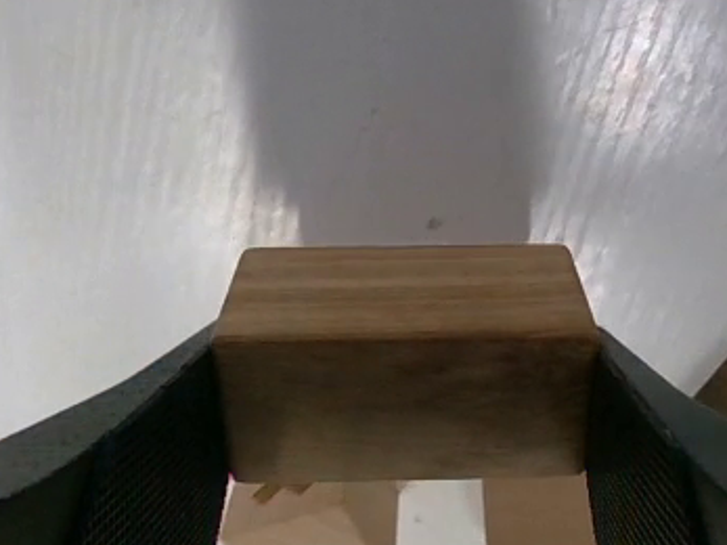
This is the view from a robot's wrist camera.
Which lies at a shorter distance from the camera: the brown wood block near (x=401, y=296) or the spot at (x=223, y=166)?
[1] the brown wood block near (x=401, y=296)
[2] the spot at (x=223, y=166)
[1] the brown wood block near (x=401, y=296)
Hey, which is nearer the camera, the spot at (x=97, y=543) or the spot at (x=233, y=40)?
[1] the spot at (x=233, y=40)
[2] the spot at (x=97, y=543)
[2] the spot at (x=97, y=543)
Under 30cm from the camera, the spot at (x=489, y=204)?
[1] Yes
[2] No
[1] Yes
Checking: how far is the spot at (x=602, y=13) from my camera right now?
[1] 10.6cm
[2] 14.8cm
[2] 14.8cm
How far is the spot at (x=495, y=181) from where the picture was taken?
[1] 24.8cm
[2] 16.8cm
[2] 16.8cm
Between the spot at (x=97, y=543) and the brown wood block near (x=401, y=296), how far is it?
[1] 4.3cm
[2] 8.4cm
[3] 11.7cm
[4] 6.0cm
[4] 6.0cm
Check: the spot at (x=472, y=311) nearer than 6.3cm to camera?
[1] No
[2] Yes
[1] No
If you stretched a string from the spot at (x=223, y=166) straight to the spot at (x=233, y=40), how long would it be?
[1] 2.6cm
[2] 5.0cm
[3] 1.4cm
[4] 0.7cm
[1] 2.6cm
